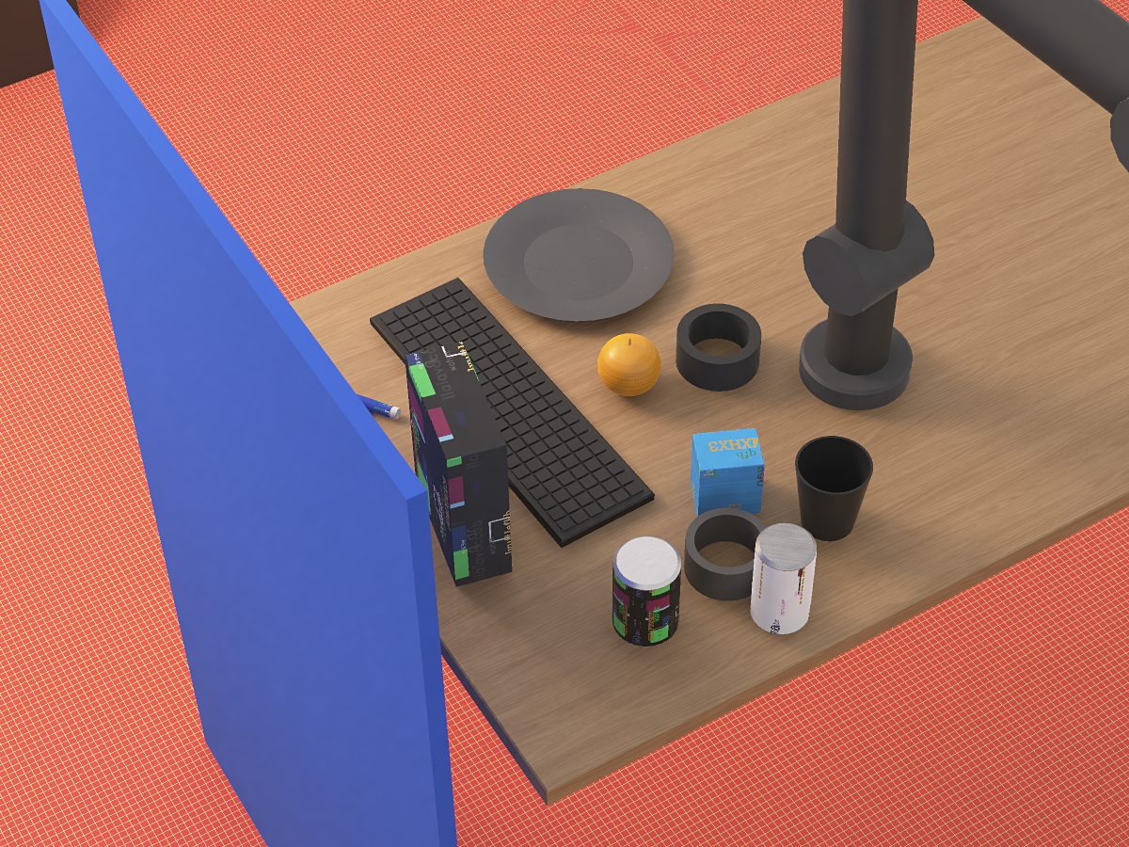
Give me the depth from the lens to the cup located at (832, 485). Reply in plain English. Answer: The camera is 2.65 m from the cup located at (832, 485).
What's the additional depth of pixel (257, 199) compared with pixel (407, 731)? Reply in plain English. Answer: Looks like 1.98 m.
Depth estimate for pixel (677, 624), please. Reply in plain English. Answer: Depth: 2.54 m.
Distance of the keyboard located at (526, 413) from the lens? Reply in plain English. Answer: 2.74 m or so.
